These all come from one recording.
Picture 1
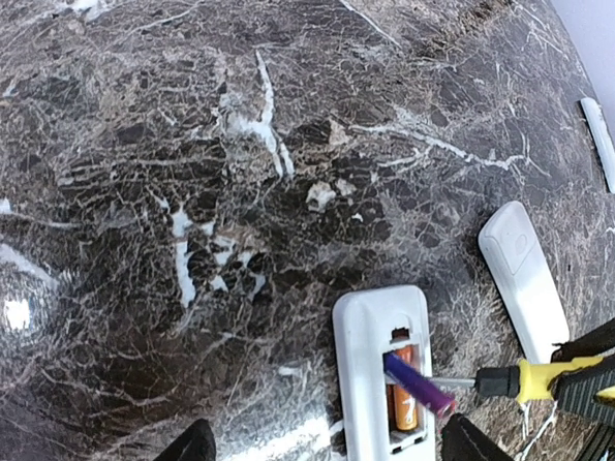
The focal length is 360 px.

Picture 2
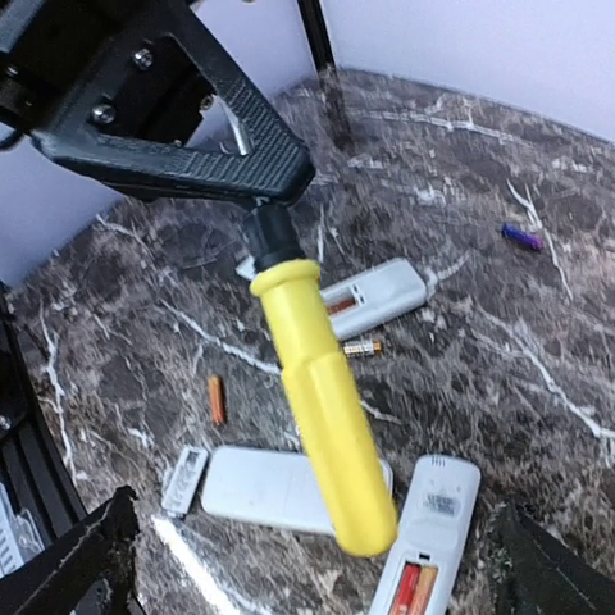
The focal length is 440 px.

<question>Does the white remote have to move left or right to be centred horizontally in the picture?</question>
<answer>right</answer>
